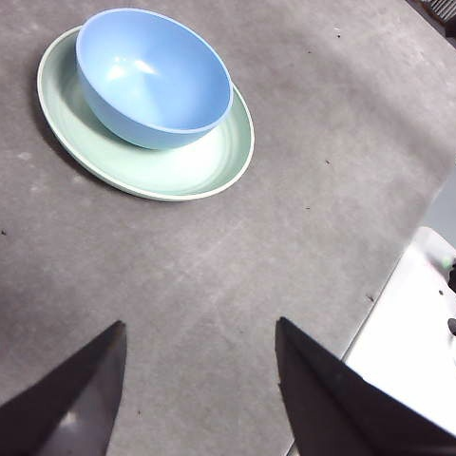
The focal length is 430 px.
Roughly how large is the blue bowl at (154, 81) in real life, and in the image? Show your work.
Physical span ≈ 12.9 cm
Opposite edges: (90, 18), (205, 133)
Apparent span = √((205 - 90)² + (133 - 18)²) = 163 px
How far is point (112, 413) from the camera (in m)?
0.108
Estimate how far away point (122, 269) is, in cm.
32.7
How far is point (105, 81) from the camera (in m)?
0.400
